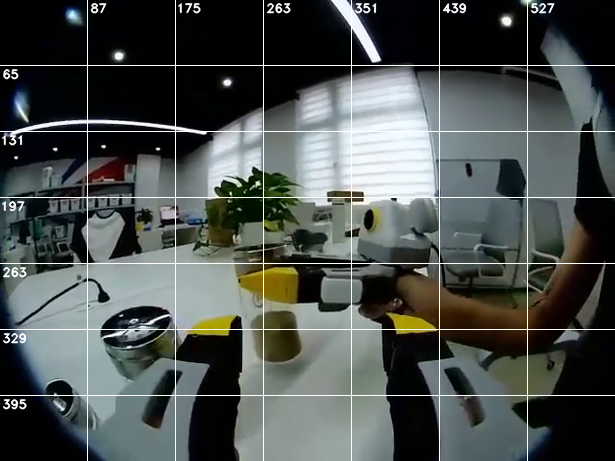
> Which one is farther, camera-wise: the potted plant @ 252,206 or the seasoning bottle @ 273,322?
The potted plant
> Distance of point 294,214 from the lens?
~127 cm
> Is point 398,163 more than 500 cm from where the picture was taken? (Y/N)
N
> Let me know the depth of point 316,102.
~236 cm
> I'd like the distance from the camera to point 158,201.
~372 cm
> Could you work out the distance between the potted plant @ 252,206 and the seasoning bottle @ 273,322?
~70 cm
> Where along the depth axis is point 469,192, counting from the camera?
~140 cm
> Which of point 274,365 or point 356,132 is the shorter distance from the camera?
Point 274,365
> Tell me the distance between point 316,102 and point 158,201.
~412 cm
